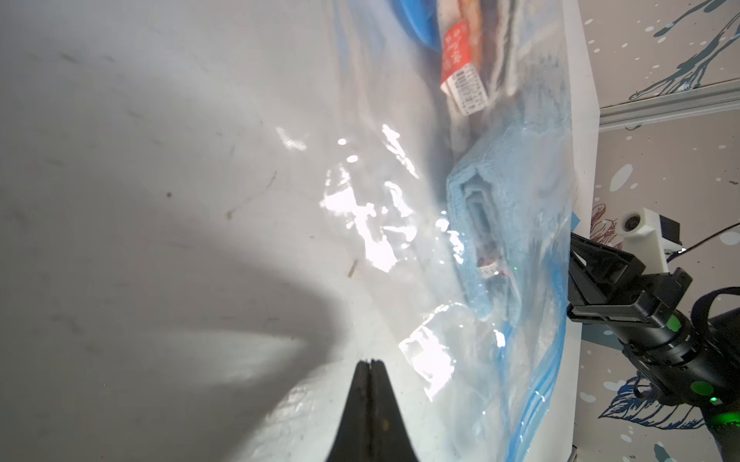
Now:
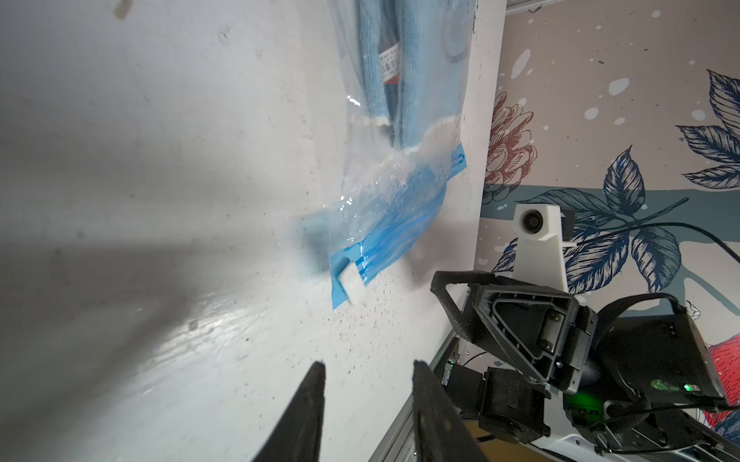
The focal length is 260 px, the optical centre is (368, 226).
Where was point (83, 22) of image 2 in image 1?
[334, 289]
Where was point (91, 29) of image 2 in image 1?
[337, 291]
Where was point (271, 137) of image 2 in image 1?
[413, 325]
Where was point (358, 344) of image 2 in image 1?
out of view
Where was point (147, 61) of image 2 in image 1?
[357, 299]
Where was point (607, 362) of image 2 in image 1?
moved
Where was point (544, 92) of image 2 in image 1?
[656, 208]
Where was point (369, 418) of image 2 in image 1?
out of view
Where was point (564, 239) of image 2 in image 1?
moved
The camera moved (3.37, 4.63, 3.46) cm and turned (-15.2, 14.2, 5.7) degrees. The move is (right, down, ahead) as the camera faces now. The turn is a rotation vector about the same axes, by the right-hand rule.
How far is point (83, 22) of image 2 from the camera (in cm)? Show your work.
In image 1: (334, 289)
Lens distortion: small, but non-square pixels can throw off triangulation
Estimated depth ≈ 6.4 cm
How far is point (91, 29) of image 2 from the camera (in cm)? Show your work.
In image 1: (337, 291)
Lens distortion: small, but non-square pixels can throw off triangulation
Estimated depth ≈ 6.5 cm
